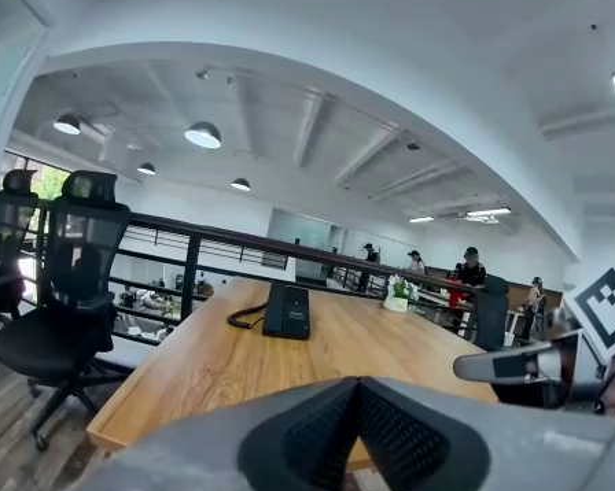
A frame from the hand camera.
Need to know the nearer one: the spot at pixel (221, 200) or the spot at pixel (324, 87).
The spot at pixel (324, 87)

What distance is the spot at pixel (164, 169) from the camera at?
571 cm

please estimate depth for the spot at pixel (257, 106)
390 cm

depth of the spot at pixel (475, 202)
412 cm

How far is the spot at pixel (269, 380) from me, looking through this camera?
33 cm

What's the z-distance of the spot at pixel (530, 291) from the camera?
296 cm

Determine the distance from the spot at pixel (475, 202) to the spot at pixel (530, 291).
256 cm

